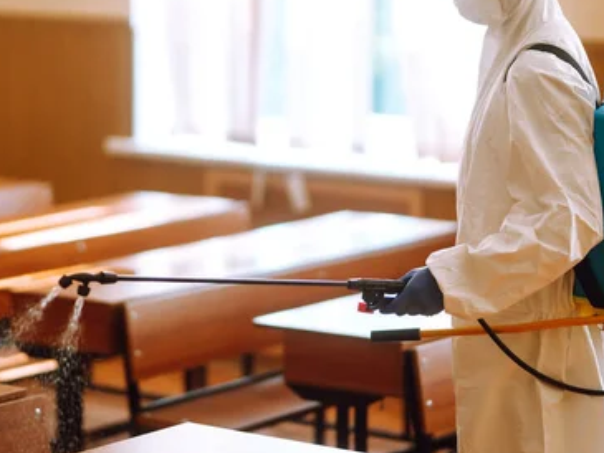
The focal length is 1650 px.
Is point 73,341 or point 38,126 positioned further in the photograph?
point 38,126

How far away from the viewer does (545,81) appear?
2.65 meters

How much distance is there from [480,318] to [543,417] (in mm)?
208

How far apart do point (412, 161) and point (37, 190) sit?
4.48 feet

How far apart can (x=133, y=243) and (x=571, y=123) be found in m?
2.71

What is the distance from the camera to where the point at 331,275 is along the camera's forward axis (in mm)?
4653

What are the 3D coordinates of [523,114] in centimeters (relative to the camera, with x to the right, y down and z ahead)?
(35, -18, 265)

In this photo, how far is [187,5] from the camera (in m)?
6.37

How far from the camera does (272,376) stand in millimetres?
4839

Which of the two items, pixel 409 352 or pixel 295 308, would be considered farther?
pixel 295 308

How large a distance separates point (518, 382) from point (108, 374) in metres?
3.58

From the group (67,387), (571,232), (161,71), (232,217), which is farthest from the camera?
(161,71)

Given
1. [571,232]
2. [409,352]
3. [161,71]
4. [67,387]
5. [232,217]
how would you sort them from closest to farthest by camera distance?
[571,232], [409,352], [67,387], [232,217], [161,71]

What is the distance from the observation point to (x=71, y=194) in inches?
271

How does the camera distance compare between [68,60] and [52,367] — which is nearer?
[52,367]

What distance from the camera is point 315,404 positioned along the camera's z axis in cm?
457

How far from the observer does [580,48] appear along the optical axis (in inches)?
109

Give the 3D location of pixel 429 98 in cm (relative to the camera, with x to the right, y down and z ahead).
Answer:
(44, -45, 574)

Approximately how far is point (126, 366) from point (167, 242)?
1317mm

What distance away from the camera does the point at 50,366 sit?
175 inches

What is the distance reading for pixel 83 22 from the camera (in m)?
6.70

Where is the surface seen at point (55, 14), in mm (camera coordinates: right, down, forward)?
(-1021, -881, 6796)

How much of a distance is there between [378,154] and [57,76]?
160 centimetres
